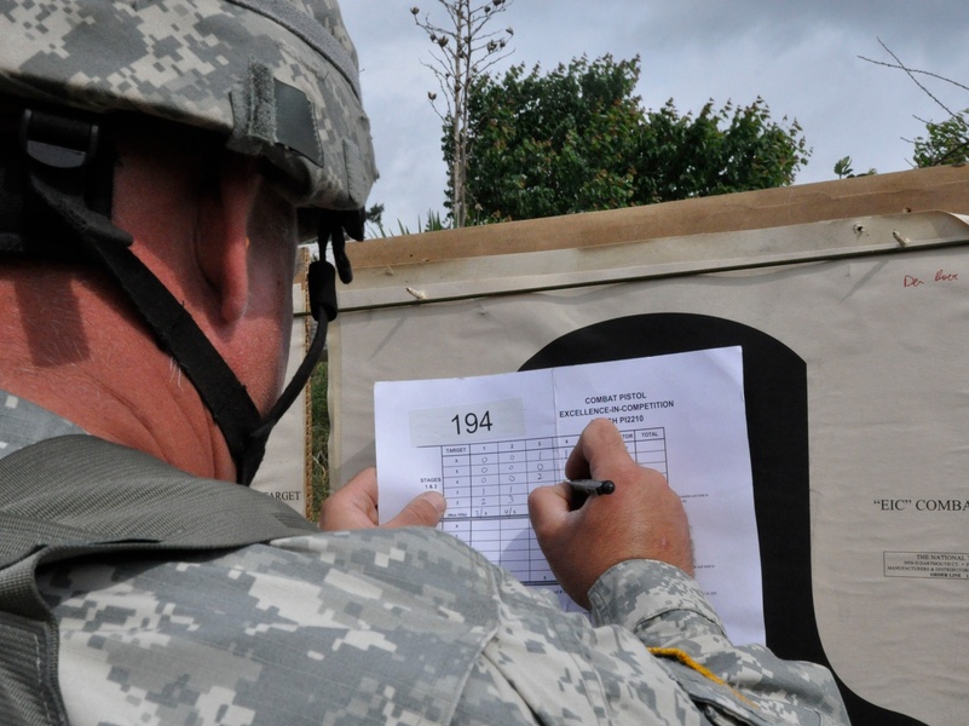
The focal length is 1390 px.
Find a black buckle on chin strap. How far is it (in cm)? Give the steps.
Location: (58, 139)
Edges: (19, 128), (97, 149)
Apparent size = √((97 - 19)² + (149 - 128)²) = 81 px
Actual size ≈ 3.2 cm
Distance from the camera = focal length · actual size / apparent size = 1390 · 3.2 / 81 = 54.9 cm
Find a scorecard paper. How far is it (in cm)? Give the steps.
Location: (541, 438)
Edges: (378, 427), (751, 485)
Apparent size = √((751 - 378)² + (485 - 427)²) = 377 px
Actual size ≈ 21.2 cm
Distance from the camera = focal length · actual size / apparent size = 1390 · 21.2 / 377 = 78.2 cm
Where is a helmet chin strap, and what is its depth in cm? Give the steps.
Location: (155, 304)
Edges: (24, 115), (289, 405)
Apparent size = √((289 - 24)² + (405 - 115)²) = 393 px
Actual size ≈ 16.3 cm
Distance from the camera = focal length · actual size / apparent size = 1390 · 16.3 / 393 = 57.7 cm
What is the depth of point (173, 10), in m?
0.583
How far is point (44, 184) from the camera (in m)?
0.543
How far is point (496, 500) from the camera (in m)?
0.783
